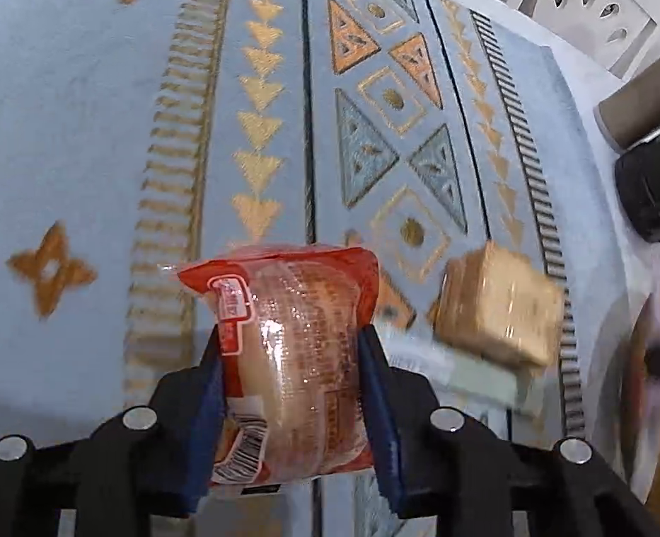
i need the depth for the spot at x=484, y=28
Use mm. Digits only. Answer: 384
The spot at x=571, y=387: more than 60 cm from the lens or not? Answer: no
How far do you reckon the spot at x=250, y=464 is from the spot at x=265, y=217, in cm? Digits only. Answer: 13.9
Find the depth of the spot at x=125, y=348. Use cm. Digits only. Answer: 17.1
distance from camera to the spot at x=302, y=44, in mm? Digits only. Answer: 267
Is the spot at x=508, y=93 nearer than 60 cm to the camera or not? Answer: yes
